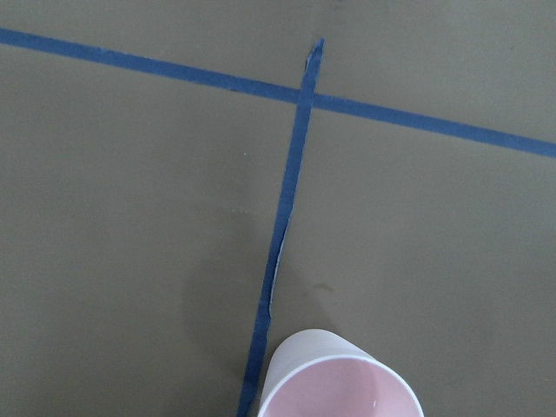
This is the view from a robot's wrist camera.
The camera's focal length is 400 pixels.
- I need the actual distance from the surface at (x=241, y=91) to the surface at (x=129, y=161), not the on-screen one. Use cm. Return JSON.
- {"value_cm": 8.4}
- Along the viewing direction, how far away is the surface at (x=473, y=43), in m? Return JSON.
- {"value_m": 0.275}
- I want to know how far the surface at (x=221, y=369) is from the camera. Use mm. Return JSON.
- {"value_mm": 258}
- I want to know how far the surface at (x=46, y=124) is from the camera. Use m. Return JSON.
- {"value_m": 0.255}
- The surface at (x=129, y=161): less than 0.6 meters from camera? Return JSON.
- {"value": true}
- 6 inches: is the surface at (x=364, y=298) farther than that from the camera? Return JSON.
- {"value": true}
